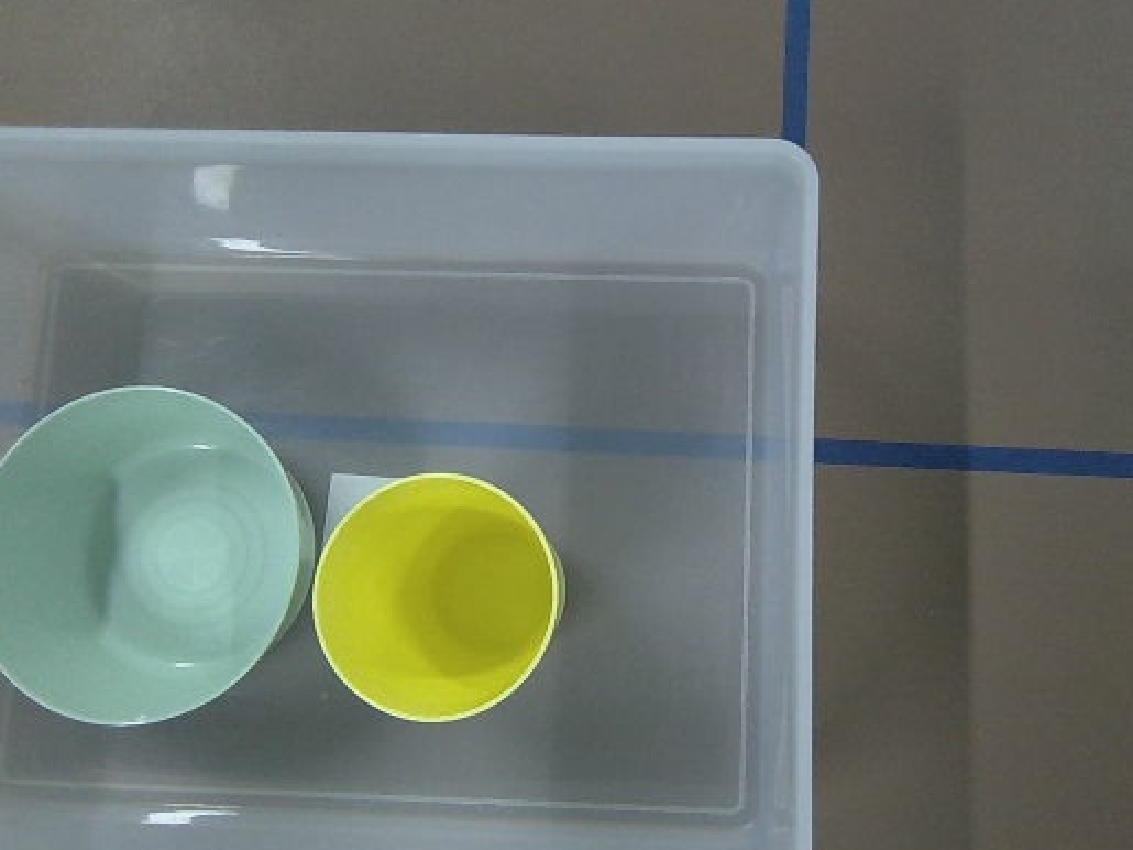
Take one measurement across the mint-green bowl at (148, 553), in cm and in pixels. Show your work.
Physical span ≈ 12.0 cm
Edges: (148, 386), (148, 723)
Span in pixels = 723 - 386 = 337 px
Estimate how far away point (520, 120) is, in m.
0.428
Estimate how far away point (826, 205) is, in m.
0.419
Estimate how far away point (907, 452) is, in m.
0.405
